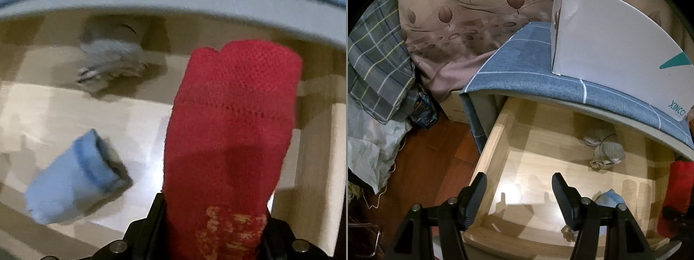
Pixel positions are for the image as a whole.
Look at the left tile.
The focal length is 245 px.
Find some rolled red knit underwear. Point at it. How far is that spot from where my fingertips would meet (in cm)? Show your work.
Where the fingertips would meet: pixel (210, 205), depth ~ 12.9 cm
Rolled red knit underwear: pixel (230, 154), depth ~ 7.5 cm
Ahead = object depth - fingertip depth = 7.5 - 12.9 = -5.4 cm
Right of the fingertips ~ 0.6 cm
Down from the fingertips ~ -3.1 cm
Distance = sqrt(ahead**2 + right**2 + down**2) = sqrt((-5.4)**2 + 0.6**2 + (-3.1)**2) = 6.3 cm
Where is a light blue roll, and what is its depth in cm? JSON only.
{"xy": [77, 182], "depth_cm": 17.3}
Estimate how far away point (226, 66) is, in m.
0.075
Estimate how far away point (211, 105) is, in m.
0.076
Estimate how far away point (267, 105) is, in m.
0.072
